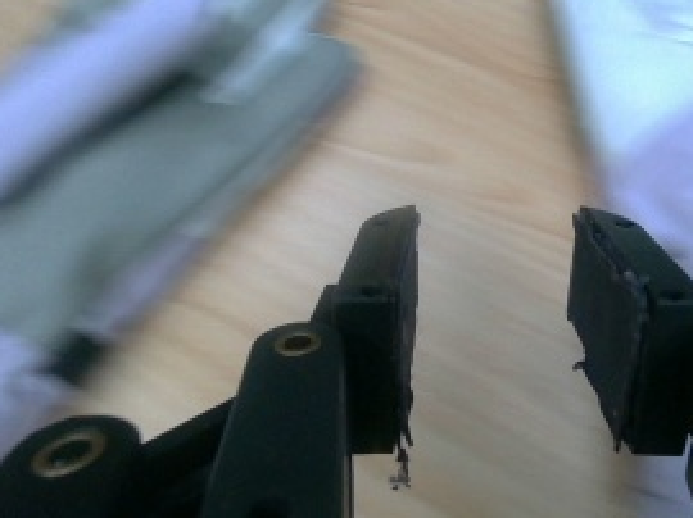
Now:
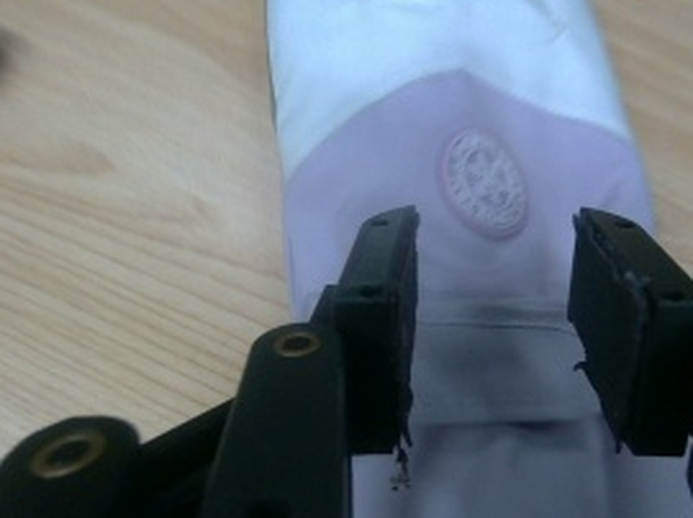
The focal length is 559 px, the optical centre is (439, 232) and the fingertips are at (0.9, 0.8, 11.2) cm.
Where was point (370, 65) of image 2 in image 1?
[670, 86]
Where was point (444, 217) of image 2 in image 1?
out of view
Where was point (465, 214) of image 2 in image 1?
out of view
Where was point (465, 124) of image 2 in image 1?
out of view
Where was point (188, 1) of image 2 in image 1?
[483, 40]
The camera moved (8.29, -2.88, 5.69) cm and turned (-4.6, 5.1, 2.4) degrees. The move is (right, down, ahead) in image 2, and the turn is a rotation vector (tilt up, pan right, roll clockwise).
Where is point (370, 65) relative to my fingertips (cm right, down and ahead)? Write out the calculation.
Match in image 1: (670, 86)
Lens distortion: small
Corrected for the turn = (670, 86) rotated by (4.6, -5.1, -2.4) degrees = (611, 34)
Disparity in x = 611 - 370 = 241 px
Pixels from centre = 611 - 439 = 172 px
Depth = (focal length * move right - pixels from centre * move ahead) / disparity = (559 * 8.29 - 172 * 5.69) / 241 = (4634.11 - 978.68) / 241 = 3655.43 / 241 = 15.2 cm
Right of the camera = (x - centre x) * depth / focal length = (370 - 439) * 15.2 / 559 = -1.9 cm
Down from the camera = (y - centre y) * depth / focal length = (65 - 232) * 15.2 / 559 = -4.5 cm
From the fingertips = (right, down, depth) - fingertips = (-1.9, -4.5, 15.2) - (0.9, 0.8, 11.2) = (-2.8, -5.3, 4.0) cm
Between the fingers? no
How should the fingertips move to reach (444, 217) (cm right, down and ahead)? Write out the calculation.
Match in image 1: out of view, so can't triangulate
Depth by eye ≈ 13.7 cm
Right of the camera = (x - centre x) * depth / focal length = (444 - 439) * 13.7 / 559 = 0.1 cm
Down from the camera = (y - centre y) * depth / focal length = (217 - 232) * 13.7 / 559 = -0.4 cm
From the fingertips = (right, down, depth) - fingertips = (0.1, -0.4, 13.7) - (0.9, 0.8, 11.2) = (-0.8, -1.2, 2.5) cm
Between the fingers? no
